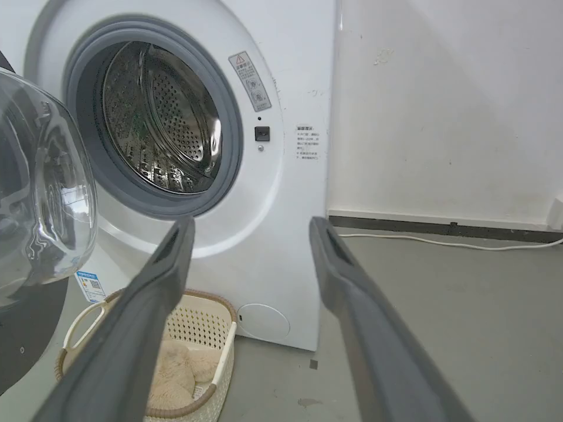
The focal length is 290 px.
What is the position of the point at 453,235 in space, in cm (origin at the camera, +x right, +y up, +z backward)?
(56.0, -8.1, -101.7)

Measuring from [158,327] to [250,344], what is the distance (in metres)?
0.650

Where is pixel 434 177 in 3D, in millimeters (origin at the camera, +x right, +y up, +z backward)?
(463, 104, -938)

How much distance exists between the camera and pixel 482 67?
0.776 m

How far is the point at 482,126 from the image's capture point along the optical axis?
847 millimetres

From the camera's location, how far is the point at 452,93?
32.19 inches

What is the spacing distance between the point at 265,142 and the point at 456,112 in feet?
2.193

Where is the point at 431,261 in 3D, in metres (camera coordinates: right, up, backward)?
(0.444, -0.151, -0.919)

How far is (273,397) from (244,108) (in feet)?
1.759

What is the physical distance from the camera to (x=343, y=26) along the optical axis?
778 millimetres

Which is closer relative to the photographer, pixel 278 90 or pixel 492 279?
pixel 278 90

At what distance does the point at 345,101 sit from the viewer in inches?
34.30

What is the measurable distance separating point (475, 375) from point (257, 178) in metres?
0.588

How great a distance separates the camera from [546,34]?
2.361 ft

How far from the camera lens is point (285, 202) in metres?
0.450

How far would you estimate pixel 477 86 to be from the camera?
0.801 m

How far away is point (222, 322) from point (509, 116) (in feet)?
2.971

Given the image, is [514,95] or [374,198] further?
[374,198]

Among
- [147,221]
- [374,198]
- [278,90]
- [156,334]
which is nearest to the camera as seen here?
[156,334]

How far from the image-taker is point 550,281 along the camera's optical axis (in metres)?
0.830

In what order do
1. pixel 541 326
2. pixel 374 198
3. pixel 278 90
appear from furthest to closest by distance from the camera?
pixel 374 198 → pixel 541 326 → pixel 278 90

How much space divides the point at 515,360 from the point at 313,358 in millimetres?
413

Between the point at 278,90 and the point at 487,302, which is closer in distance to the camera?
the point at 278,90
